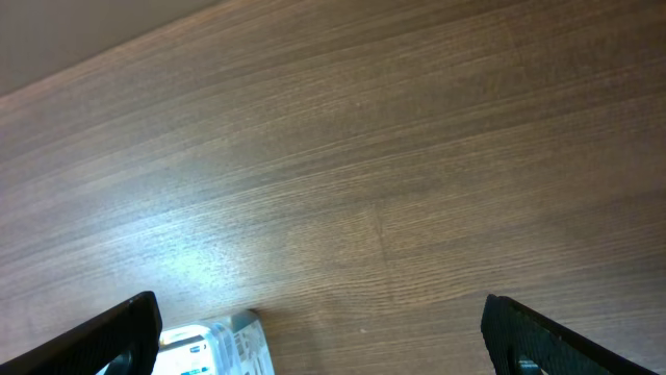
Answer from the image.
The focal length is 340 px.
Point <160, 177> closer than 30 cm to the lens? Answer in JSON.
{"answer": false}
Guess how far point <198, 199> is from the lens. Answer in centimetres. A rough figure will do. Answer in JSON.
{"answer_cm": 38}
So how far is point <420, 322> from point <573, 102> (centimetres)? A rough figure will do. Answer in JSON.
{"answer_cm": 24}
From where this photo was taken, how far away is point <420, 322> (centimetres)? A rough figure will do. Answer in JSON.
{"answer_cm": 31}
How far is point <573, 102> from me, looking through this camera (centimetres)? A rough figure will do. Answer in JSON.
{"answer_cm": 30}
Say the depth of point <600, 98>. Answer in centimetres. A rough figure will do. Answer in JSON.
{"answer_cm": 30}
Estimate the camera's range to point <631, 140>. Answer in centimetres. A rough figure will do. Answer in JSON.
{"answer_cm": 29}
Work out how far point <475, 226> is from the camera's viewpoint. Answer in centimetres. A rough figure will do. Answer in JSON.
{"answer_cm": 31}
